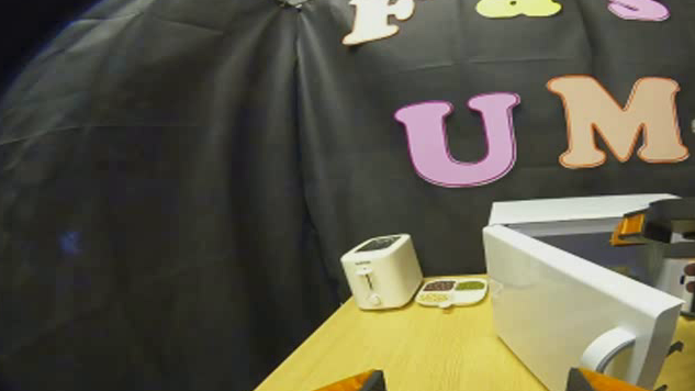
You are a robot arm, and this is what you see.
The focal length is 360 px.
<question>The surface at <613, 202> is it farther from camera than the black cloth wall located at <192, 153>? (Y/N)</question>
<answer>N.</answer>
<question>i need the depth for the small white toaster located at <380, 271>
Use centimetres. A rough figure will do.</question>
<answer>Close to 70 cm.</answer>
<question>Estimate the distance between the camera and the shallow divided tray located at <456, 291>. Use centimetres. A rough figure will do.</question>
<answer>The camera is 74 cm from the shallow divided tray located at <456, 291>.</answer>
